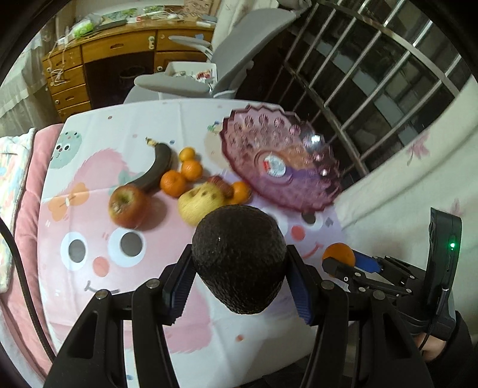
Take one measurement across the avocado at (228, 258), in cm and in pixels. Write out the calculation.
True size ≈ 4.9 cm
Edge pixels: (192, 257), (285, 260)
Apparent size = √((285 - 192)² + (260 - 257)²) = 93 px
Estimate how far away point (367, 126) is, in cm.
41.0
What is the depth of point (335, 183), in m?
0.356
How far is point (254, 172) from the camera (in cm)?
37.7
